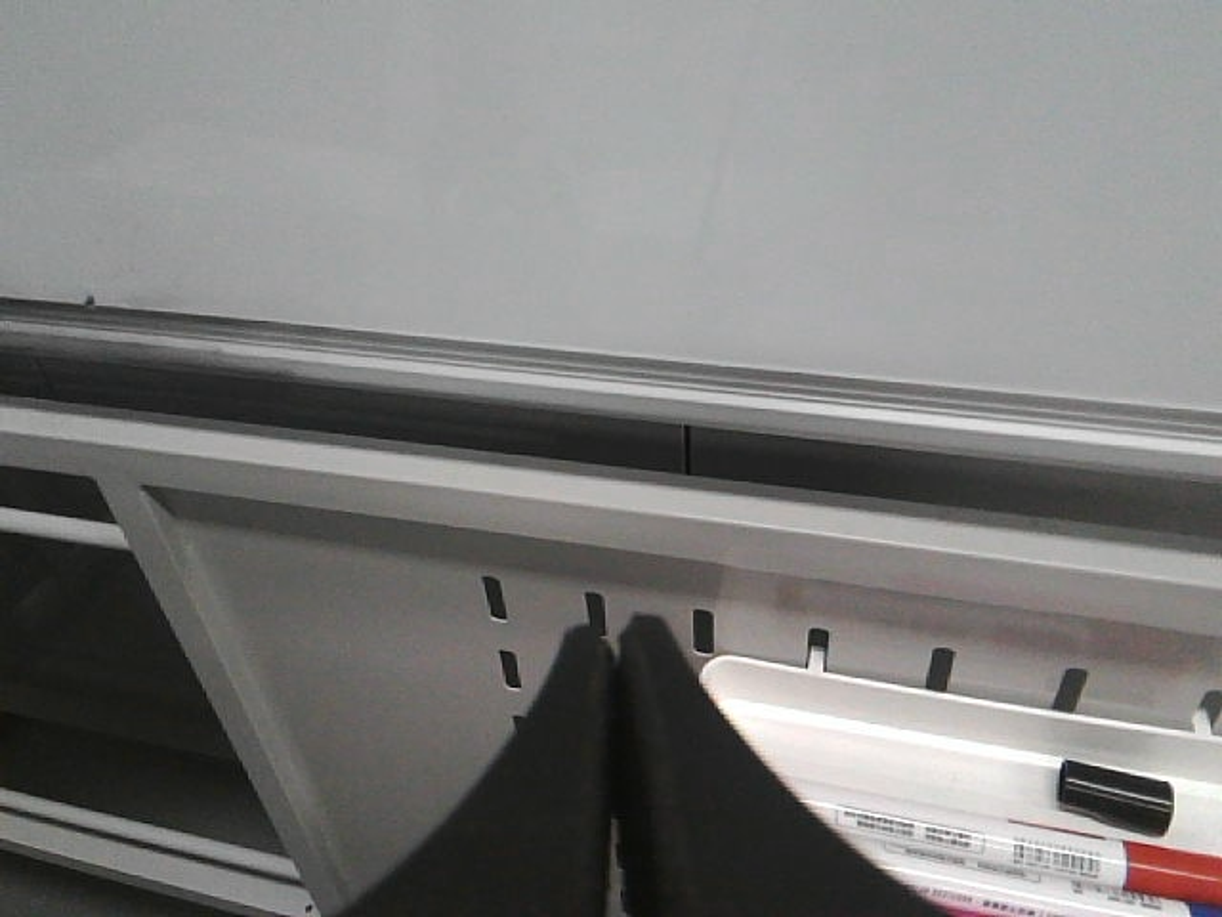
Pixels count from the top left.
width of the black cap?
Approximately 1.7 cm.
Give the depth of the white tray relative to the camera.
Approximately 32.0 cm.
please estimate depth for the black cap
Approximately 30.1 cm.
